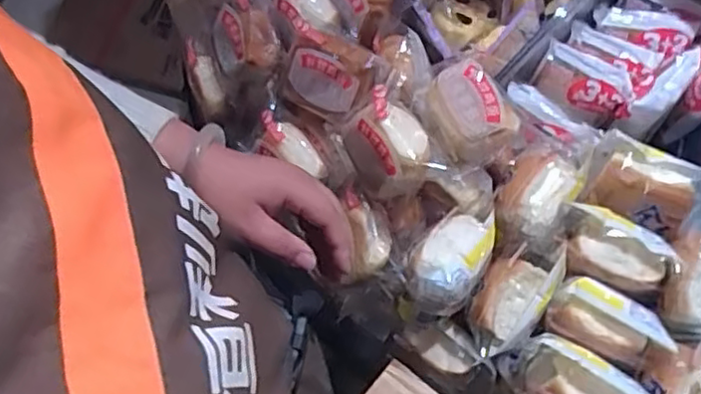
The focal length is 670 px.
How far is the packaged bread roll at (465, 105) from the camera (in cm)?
64.7
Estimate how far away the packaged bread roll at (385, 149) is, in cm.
64.1
